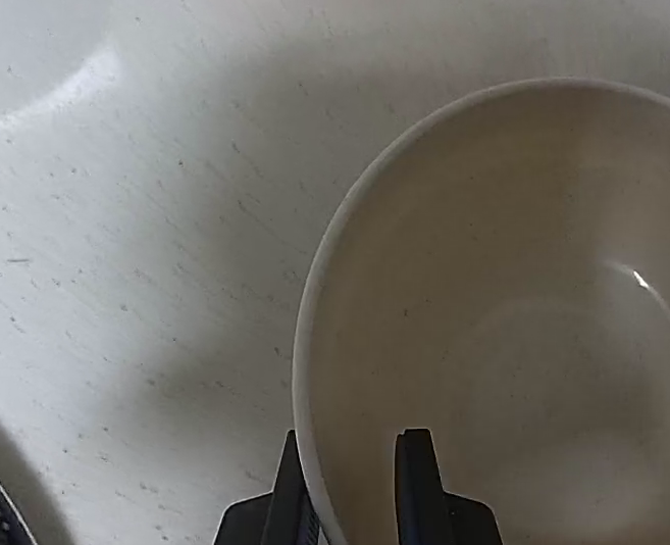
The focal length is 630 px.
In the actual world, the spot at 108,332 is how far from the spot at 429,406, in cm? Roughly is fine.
9 cm
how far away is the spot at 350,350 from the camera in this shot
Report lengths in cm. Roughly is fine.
12 cm
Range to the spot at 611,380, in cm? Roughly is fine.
14 cm
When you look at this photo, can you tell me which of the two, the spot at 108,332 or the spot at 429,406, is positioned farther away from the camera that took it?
the spot at 108,332
